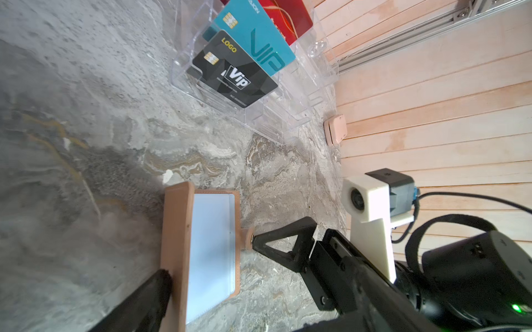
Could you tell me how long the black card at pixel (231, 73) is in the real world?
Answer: It measures roughly 7.8 centimetres.
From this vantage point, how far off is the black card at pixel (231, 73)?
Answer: The depth is 18.3 centimetres.
